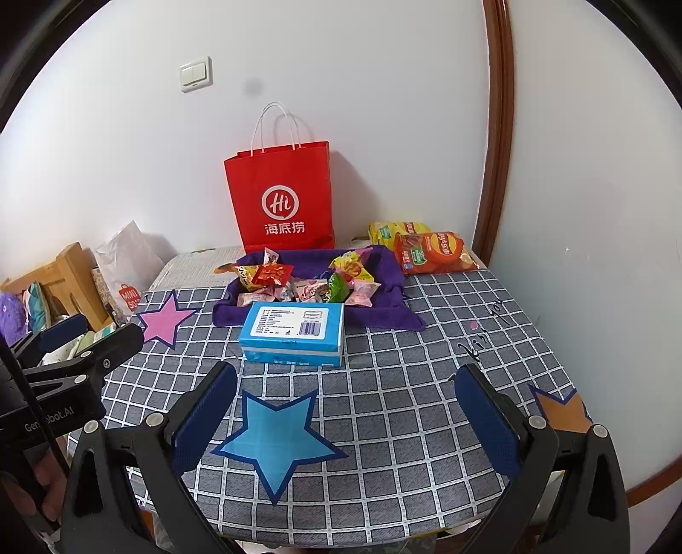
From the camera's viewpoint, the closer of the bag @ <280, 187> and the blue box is the blue box.
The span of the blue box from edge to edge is 0.098 meters.
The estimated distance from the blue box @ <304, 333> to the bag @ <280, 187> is 0.333 meters.
